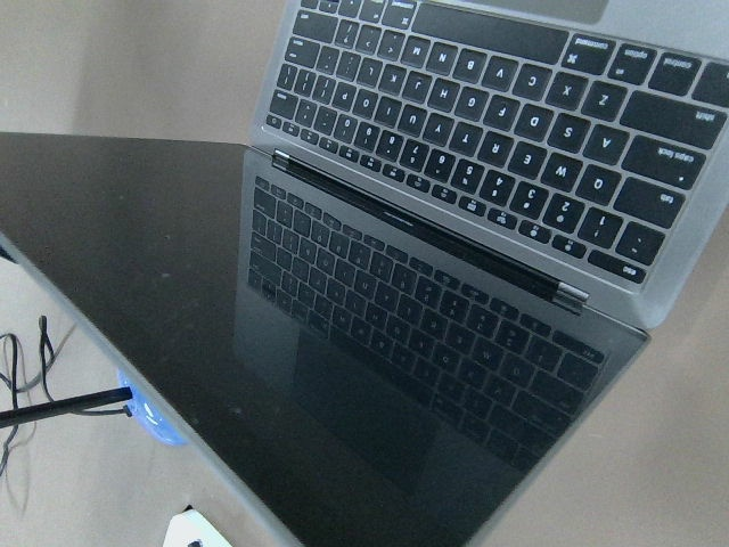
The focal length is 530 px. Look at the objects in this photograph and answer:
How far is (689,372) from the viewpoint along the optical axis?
0.241m

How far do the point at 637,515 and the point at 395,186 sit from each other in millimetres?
216

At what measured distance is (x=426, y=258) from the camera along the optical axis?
10.43 inches

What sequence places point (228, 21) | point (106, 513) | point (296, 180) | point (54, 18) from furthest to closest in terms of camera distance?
1. point (54, 18)
2. point (106, 513)
3. point (228, 21)
4. point (296, 180)

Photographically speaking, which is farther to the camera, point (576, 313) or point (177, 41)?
point (177, 41)

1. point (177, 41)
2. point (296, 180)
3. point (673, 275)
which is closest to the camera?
point (673, 275)

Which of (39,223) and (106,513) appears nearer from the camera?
(39,223)

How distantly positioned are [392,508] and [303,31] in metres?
0.338

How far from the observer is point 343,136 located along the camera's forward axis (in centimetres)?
34.6

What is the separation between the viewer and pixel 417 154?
0.313 meters

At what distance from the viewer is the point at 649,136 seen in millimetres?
242

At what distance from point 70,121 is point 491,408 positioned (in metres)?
0.596

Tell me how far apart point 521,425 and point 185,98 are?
0.417 metres

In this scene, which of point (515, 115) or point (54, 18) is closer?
point (515, 115)

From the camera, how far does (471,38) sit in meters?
0.292

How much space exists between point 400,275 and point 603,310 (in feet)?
0.337

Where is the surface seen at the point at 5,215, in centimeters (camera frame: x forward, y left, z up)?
(18.7, 12.8, 2.0)

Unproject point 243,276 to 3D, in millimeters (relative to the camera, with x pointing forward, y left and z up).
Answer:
(193, 45, -2)

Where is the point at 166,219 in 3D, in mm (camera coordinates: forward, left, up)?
(225, 85, 22)

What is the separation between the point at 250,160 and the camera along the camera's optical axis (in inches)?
14.21

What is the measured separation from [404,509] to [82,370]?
1.836ft

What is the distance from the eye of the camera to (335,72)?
13.77 inches

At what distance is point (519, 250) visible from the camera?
10.94 inches
